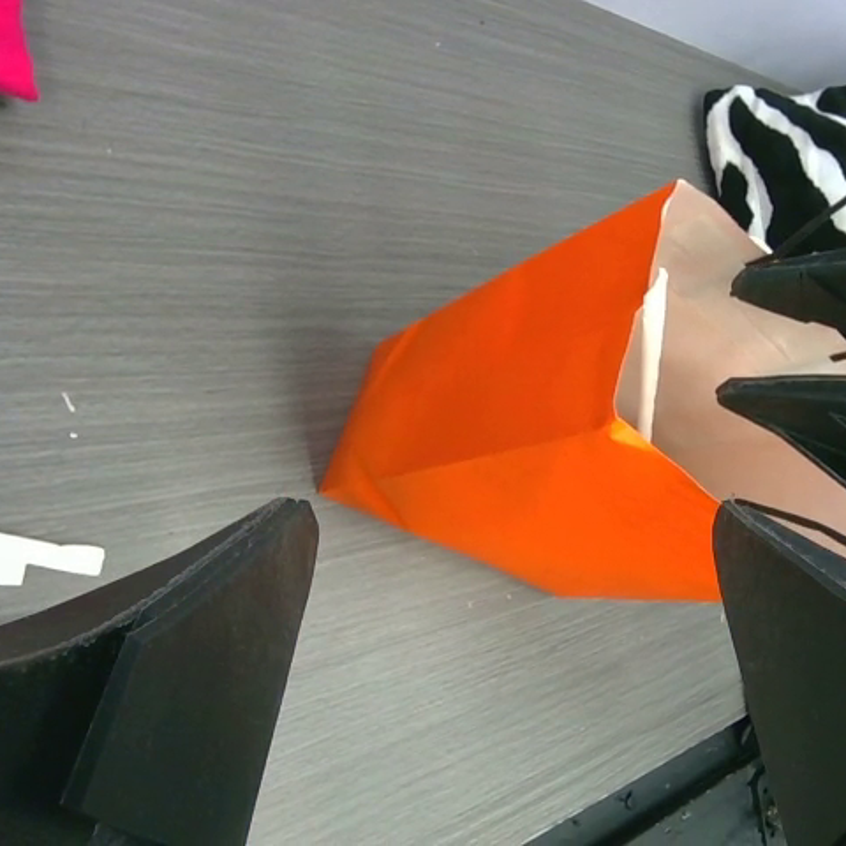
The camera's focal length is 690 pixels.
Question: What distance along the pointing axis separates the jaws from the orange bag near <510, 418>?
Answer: ~0.102m.

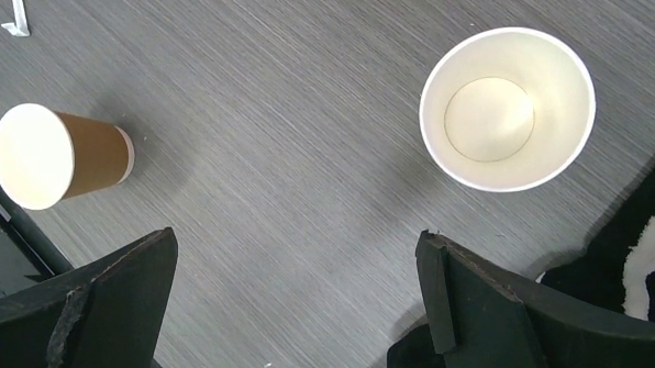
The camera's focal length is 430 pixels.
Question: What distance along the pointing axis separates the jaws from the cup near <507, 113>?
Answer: ~0.161m.

